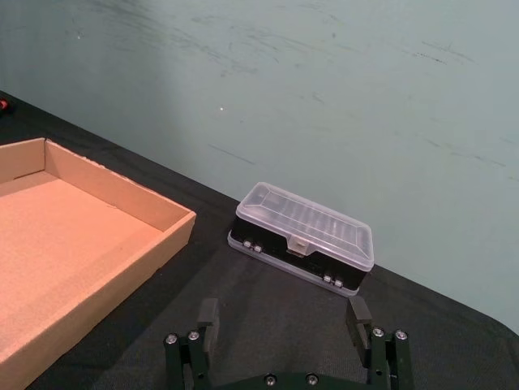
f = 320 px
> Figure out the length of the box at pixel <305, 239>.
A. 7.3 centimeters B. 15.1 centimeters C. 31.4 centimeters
B
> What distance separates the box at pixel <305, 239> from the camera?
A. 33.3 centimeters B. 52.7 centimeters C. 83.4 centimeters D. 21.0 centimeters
A
